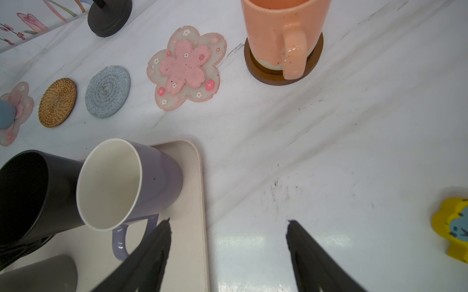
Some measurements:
Lining up the fingers on the orange cup near x=283, y=23 means moving them 5.3 cm to the right and 10.7 cm up.
Lining up the fingers on the grey-blue coaster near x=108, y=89 means moving them 23.0 cm to the left and 2.2 cm up.
Along the gripper's pointing direction, the purple mug lies ahead of the fingertips by 10.0 cm.
The orange cup near x=283, y=23 lies at roughly 14.9 cm from the camera.
